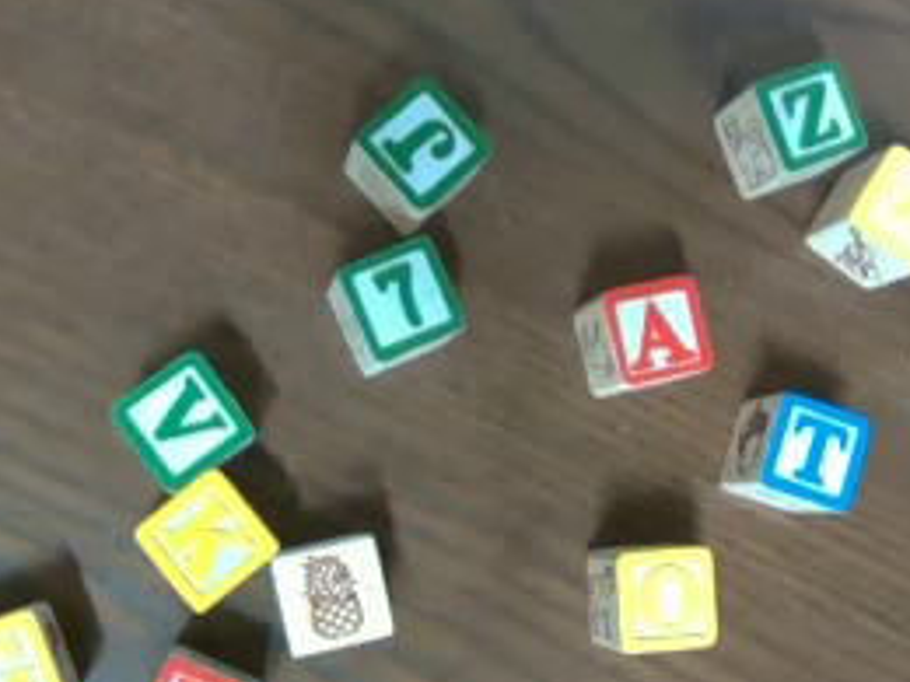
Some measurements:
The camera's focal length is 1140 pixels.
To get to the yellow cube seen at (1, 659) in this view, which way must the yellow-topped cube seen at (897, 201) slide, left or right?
left
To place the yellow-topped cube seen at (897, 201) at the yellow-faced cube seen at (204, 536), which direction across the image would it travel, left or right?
left
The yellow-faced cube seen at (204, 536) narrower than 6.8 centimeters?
yes
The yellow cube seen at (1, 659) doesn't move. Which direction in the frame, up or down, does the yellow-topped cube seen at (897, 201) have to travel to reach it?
down
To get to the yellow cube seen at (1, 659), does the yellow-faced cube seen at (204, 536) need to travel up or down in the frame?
down
